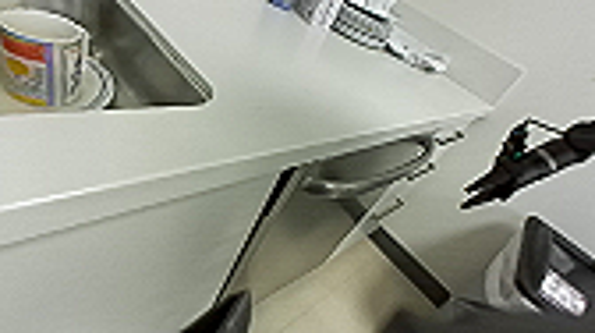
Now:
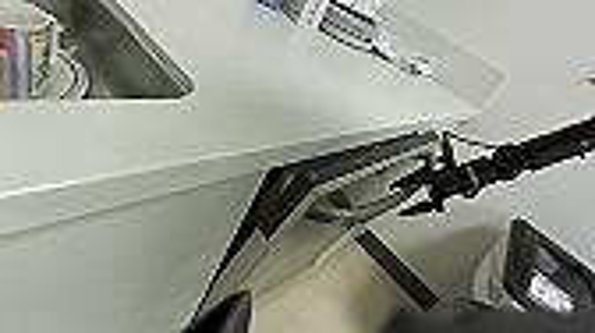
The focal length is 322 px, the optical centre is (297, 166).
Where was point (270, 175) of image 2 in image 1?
[284, 175]
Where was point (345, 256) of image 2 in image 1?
[358, 253]
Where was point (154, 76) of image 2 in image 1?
[174, 82]
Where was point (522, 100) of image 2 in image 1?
[538, 97]
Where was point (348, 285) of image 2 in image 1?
[361, 280]
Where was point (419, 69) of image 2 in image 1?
[432, 66]
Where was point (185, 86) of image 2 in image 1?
[205, 92]
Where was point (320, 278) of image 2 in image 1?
[333, 273]
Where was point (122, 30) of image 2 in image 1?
[144, 36]
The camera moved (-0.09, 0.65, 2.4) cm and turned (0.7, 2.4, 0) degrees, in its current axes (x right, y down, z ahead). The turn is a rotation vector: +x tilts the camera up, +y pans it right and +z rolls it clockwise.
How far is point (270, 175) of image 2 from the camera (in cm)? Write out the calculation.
Match in image 1: (284, 175)
Lens distortion: small
With the camera's turn undone = (284, 175) rotated by (-0.7, -2.4, 0) degrees = (270, 179)
Disparity in y = 179 - 175 = 4 px, too small to triangulate
Depth ≈ 49.7 cm
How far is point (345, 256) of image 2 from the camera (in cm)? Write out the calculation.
Match in image 1: (358, 253)
Lens distortion: small
With the camera's turn undone = (358, 253) rotated by (-0.7, -2.4, 0) degrees = (344, 257)
Disparity in x = 344 - 345 = -1 px, too small to triangulate
Depth ≈ 165.0 cm
